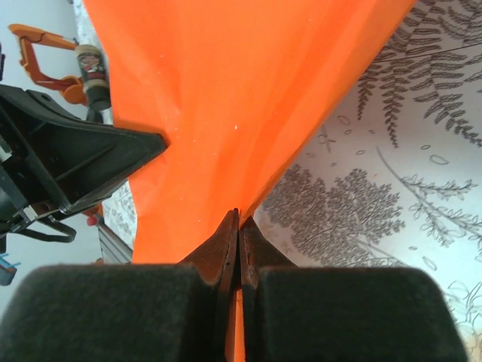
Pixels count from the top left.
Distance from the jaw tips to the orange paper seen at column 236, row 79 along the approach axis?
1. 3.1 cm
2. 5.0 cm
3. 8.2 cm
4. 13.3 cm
3.

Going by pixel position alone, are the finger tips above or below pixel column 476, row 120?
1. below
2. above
1.

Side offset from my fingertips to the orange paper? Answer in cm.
Left: 0.2 cm.

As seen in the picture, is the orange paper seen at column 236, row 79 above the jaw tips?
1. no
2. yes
2.

